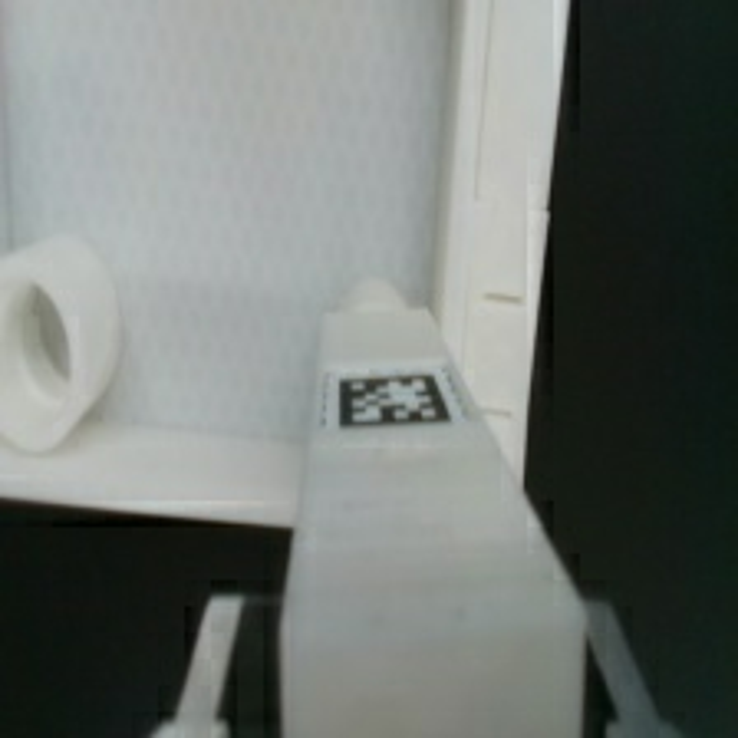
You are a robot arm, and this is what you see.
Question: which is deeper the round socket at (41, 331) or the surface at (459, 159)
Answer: The round socket at (41, 331)

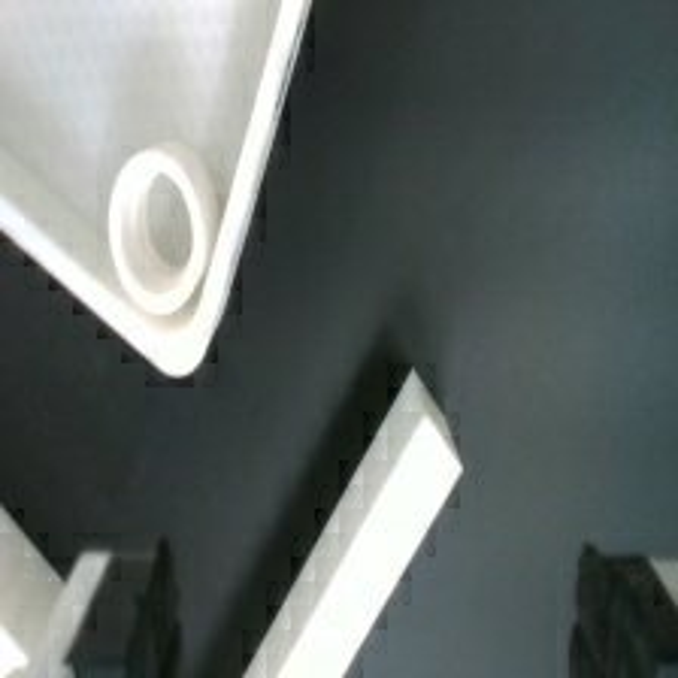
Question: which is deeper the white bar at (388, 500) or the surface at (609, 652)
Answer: The white bar at (388, 500)

